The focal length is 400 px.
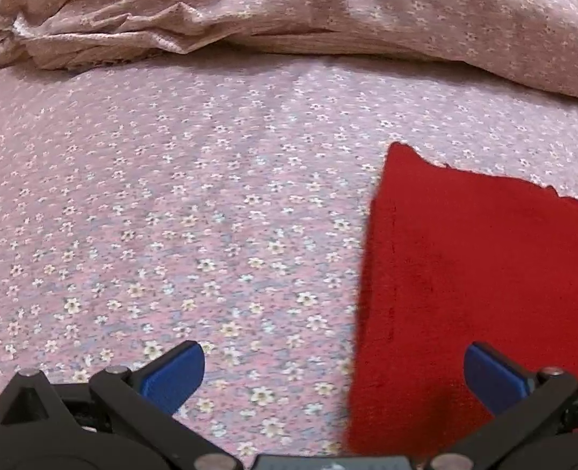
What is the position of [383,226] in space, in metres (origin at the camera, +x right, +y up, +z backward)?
(0.060, 0.006, -0.249)

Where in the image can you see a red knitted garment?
(507, 286)

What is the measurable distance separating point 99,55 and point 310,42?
0.937 feet

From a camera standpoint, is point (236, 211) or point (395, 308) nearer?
point (395, 308)

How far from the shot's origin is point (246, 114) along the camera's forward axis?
0.385 metres

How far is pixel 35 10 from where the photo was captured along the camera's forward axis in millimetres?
433

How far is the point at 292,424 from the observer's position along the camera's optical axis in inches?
7.77

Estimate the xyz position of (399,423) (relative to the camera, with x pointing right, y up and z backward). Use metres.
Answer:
(0.051, -0.089, -0.168)

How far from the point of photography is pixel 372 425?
0.561ft

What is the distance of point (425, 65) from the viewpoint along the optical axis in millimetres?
457

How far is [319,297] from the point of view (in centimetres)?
25.4

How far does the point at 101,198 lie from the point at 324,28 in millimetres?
313

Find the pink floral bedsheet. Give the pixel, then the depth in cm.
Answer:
[174,216], 30.2 cm

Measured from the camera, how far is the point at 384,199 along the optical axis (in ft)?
0.880

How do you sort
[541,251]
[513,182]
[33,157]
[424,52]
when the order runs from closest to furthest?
[541,251] → [513,182] → [33,157] → [424,52]

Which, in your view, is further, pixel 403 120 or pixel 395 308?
pixel 403 120

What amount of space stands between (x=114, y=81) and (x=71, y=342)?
1.148 feet

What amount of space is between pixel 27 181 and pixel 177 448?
375mm

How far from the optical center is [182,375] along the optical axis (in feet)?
0.390
